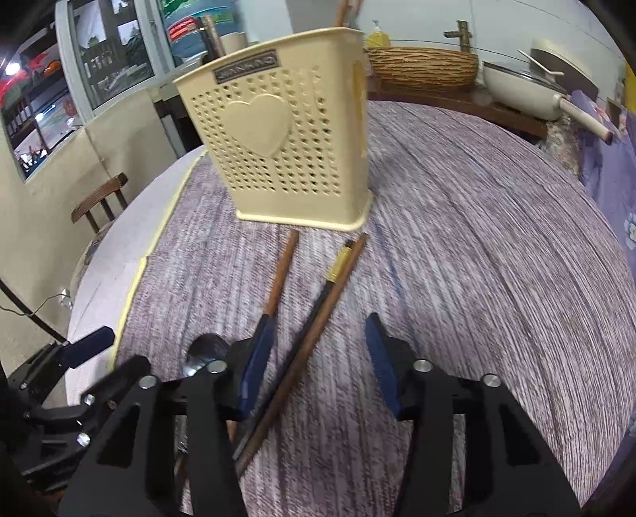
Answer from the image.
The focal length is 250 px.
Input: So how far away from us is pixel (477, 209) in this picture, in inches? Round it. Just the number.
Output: 8
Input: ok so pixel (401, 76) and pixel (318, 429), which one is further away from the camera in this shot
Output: pixel (401, 76)
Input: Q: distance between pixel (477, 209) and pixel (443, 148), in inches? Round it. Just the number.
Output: 5
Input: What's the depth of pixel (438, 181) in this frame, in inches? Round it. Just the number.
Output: 9
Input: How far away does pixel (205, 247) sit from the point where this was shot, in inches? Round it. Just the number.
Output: 9
